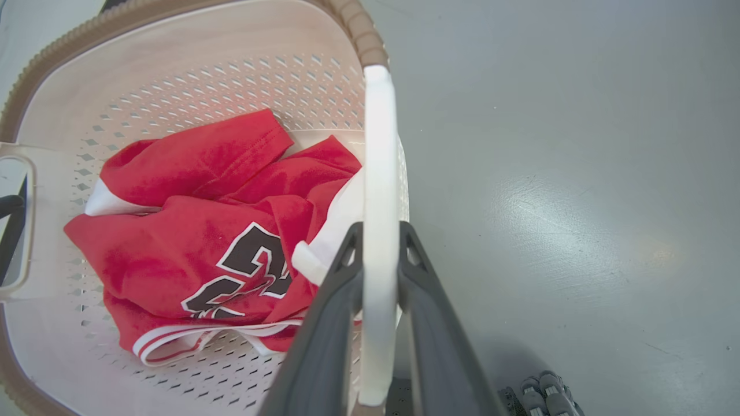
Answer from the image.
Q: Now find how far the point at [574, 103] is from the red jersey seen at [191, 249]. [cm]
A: roughly 35.5 cm
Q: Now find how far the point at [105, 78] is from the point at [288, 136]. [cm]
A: roughly 13.2 cm
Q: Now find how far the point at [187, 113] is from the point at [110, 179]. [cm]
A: roughly 7.8 cm
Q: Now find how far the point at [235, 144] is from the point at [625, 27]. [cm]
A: roughly 43.1 cm
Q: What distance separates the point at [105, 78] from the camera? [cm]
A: The depth is 19.3 cm.
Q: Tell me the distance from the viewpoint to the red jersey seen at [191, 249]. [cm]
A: Roughly 19.3 cm.
